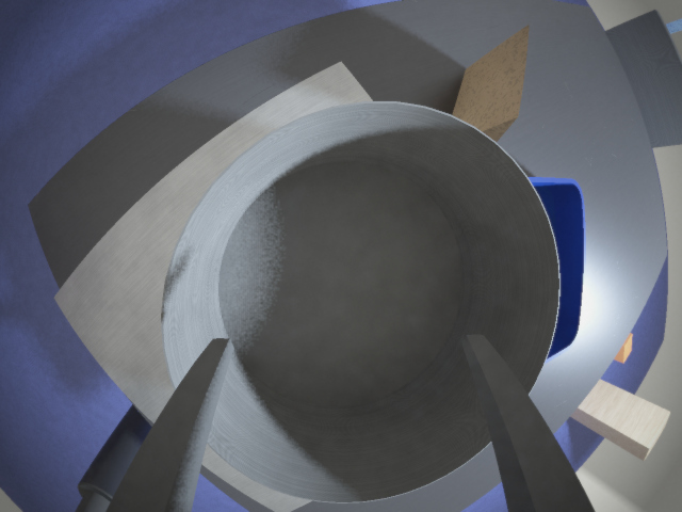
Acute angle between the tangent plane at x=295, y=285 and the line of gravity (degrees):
90
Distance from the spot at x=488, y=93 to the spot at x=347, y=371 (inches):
12
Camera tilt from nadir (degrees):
13
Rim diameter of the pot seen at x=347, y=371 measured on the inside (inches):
10
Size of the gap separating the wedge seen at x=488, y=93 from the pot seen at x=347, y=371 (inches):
2
